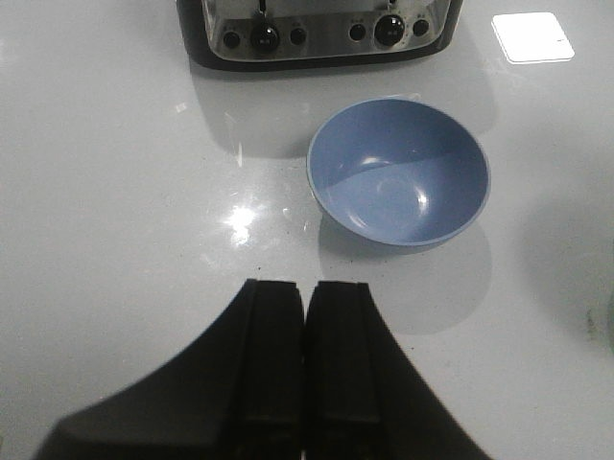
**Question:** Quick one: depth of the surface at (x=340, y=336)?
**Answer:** 92 mm, roughly.

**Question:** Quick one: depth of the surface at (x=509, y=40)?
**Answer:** 511 mm, roughly.

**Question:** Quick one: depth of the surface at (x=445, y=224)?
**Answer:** 353 mm, roughly.

